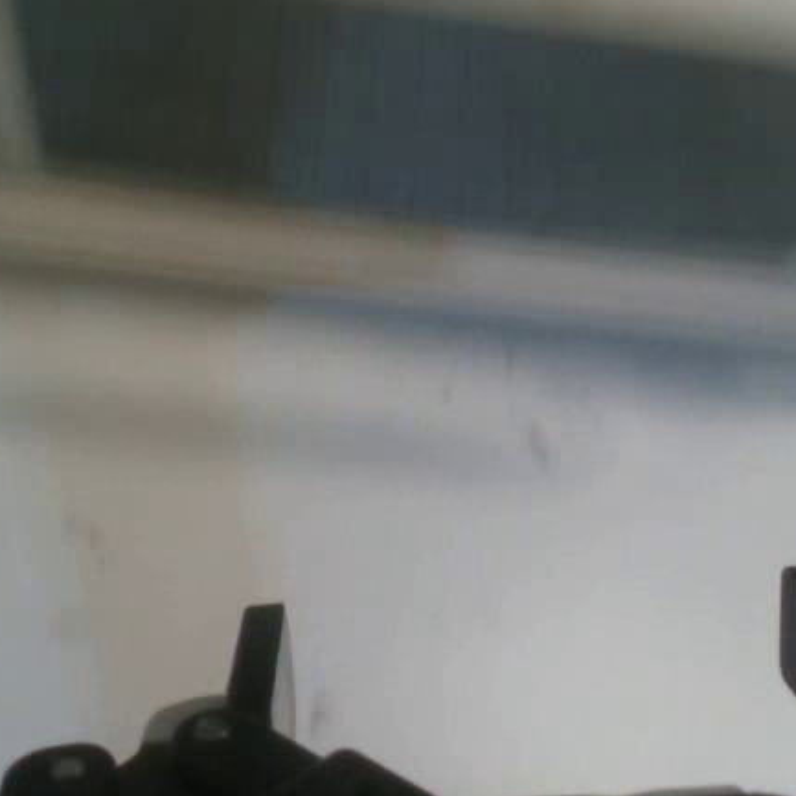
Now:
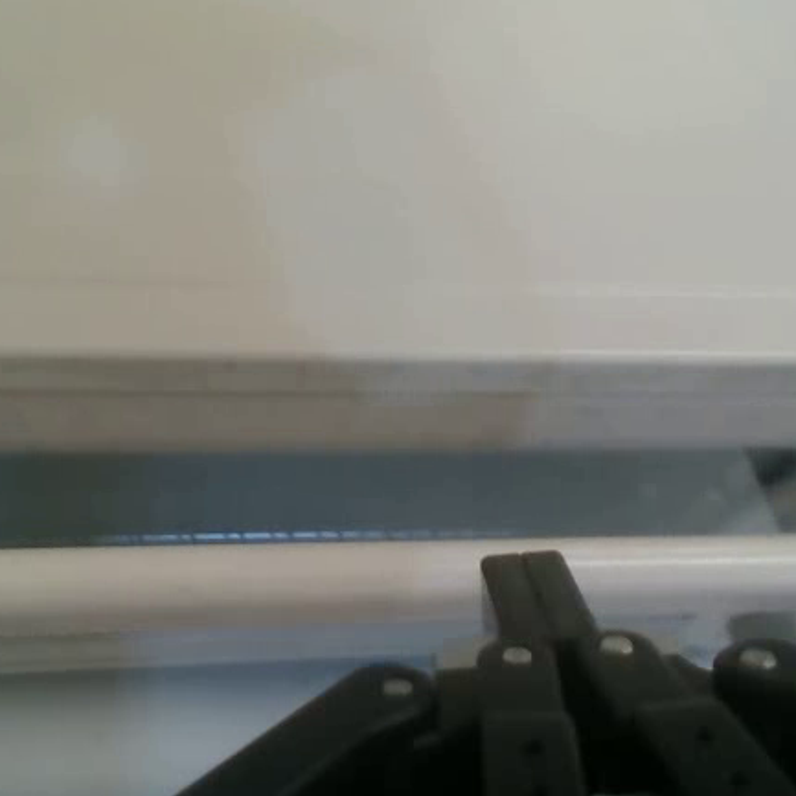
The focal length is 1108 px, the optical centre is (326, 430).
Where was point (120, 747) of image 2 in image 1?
[273, 365]
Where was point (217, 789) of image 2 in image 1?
on the gripper
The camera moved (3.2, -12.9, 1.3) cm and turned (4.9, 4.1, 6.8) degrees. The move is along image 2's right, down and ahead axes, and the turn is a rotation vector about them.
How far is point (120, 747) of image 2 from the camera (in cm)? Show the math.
In image 1: (273, 365)
Lens distortion: small
With the camera's turn undone = (273, 365) rotated by (-4.9, -4.1, -6.8) degrees = (192, 471)
Disparity in y = 471 - 747 = -276 px
Pixels from centre = 471 - 430 = 41 px
Depth = (focal length * move down - pixels from centre * move ahead) / disparity = (1108 * (-12.9) - 41 * 1.3) / (-276) = (-14293.2 - 53.3) / (-276) = -14346.5 / (-276) = 52.0 cm
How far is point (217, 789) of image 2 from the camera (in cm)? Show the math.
In image 1: it moves with the camera, so can't triangulate
Depth by eye: about 11.0 cm
